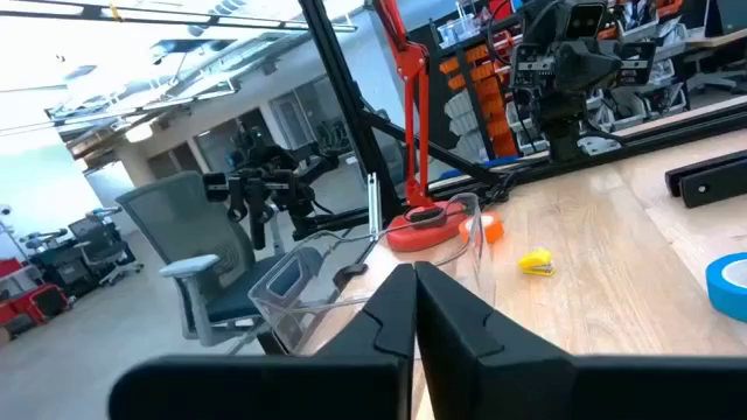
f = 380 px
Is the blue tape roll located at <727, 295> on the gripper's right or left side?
Right
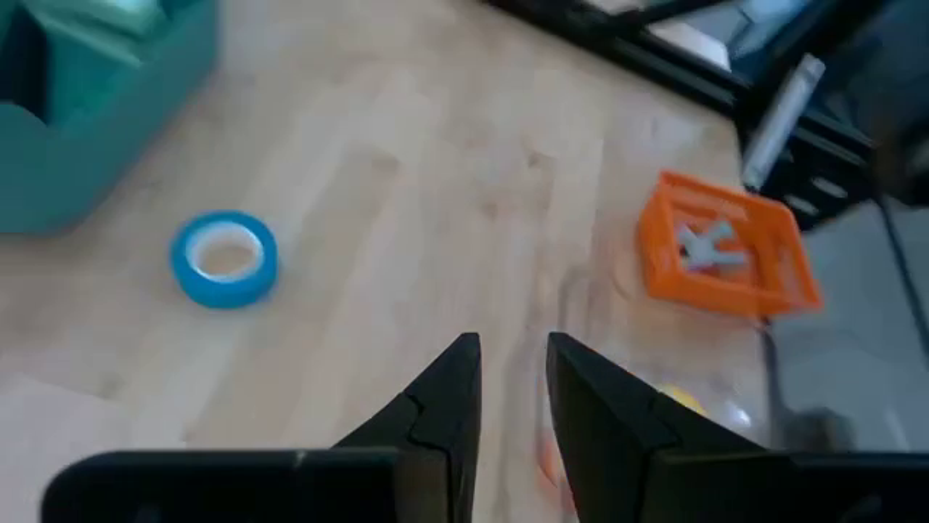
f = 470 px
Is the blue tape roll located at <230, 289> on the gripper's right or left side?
Left
